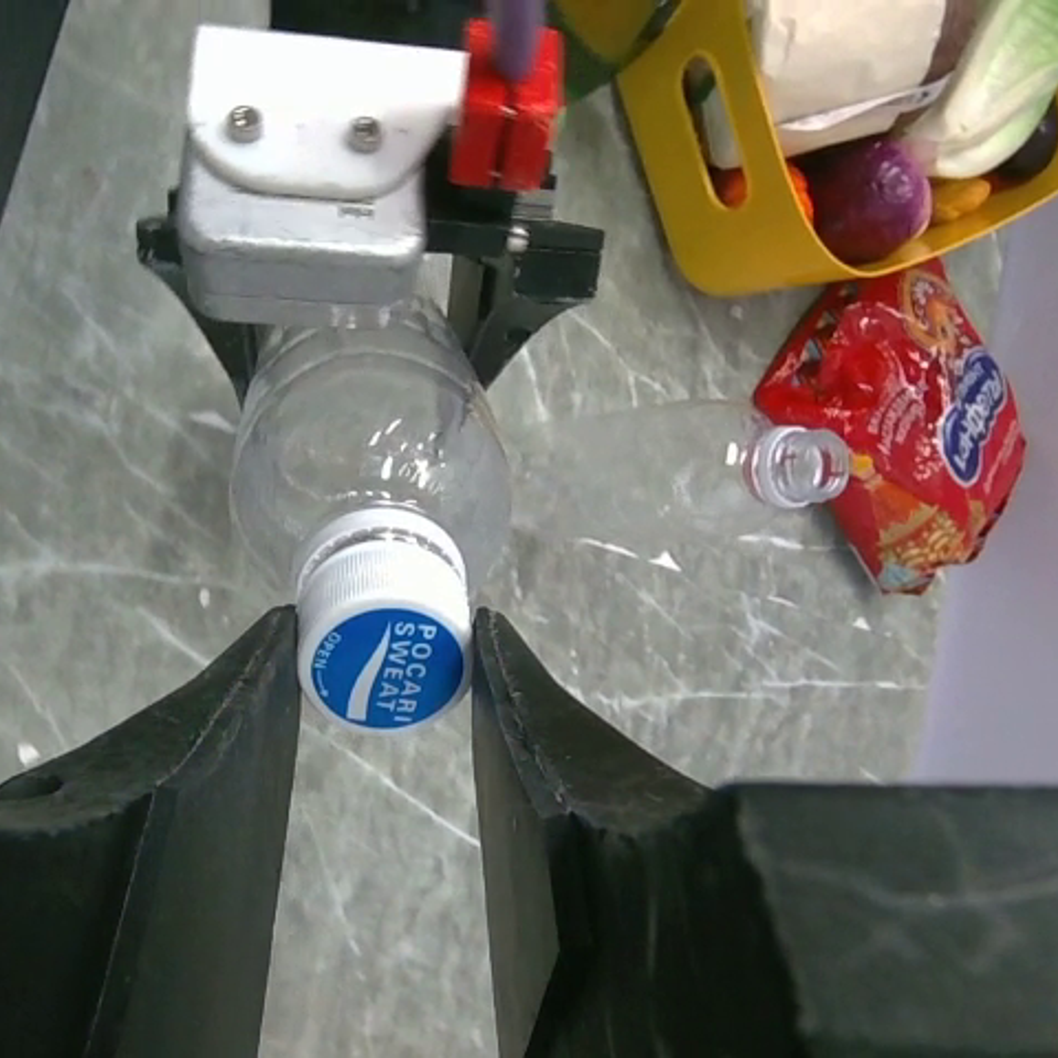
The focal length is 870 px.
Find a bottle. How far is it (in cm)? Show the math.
Pixel: (371, 483)
Edges: (248, 548), (510, 497)
Span in the image = √((510 − 248)² + (548 − 497)²) = 267 px
Physical span ≈ 6.0 cm
Depth = focal length × physical span ÷ span in the image = 870 × 6.0 ÷ 267 = 19.6 cm
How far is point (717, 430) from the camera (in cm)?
34.8
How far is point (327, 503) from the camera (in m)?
0.177
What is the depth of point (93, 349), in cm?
40.6
